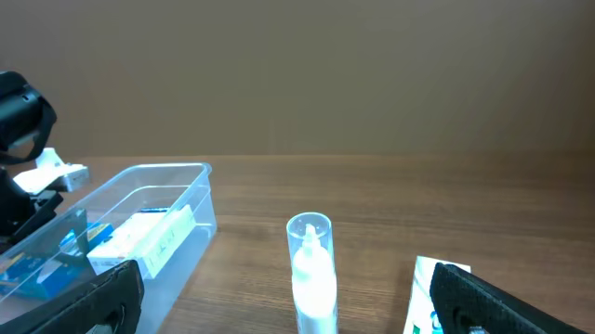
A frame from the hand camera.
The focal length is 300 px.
Operator: What about the bottle at (309, 225), within 8 inches of the jaw tips?
a. No
b. Yes
Robot: b
Operator: Forward gap along the tool axis between gripper tips and the container at (165, 186)?
a. 19.6 inches
b. 32.8 inches
c. 7.0 inches
d. 11.7 inches
Robot: d
Operator: how far sideways is the container at (165, 186) from the tool tip
a. 7.2 inches to the right
b. 7.2 inches to the left
Robot: b
